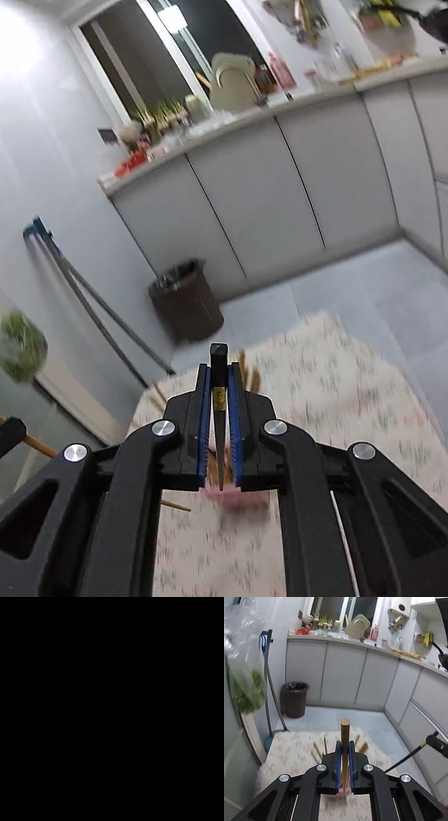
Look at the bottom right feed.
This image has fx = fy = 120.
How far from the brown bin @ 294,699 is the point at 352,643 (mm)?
approx. 758 millimetres
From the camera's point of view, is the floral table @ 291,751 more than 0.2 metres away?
yes
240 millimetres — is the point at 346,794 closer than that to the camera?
no
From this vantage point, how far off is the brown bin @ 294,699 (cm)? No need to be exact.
approx. 104 centimetres
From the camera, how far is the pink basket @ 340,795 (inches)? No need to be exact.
approx. 13 inches
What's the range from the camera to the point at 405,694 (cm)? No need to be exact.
approx. 106 centimetres
